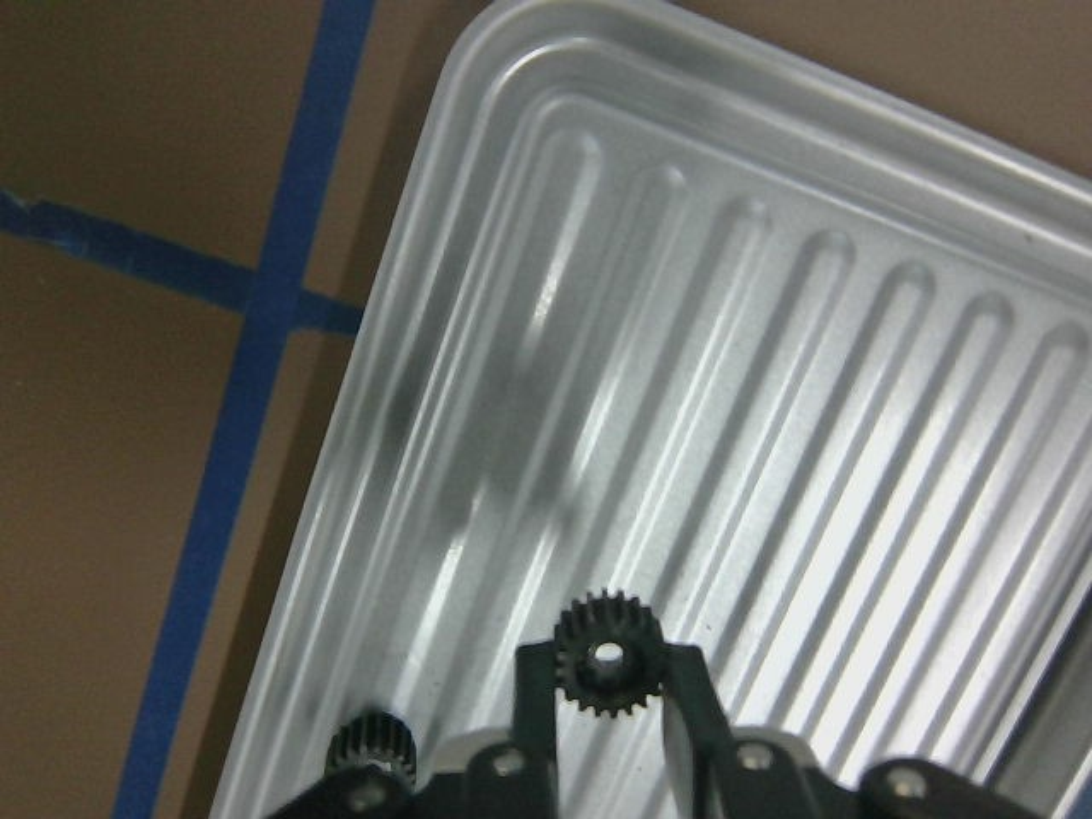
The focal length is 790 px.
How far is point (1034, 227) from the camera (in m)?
0.175
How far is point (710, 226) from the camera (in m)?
0.173
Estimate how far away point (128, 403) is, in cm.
17.7
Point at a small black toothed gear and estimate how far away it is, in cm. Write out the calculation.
Location: (608, 638)
Edges: (609, 596), (609, 715)
Size in the image = 715 - 596 = 119 px
True size ≈ 2.2 cm
Distance from the camera = focal length · true size / size in the image = 790 · 2.2 / 119 = 14.6 cm
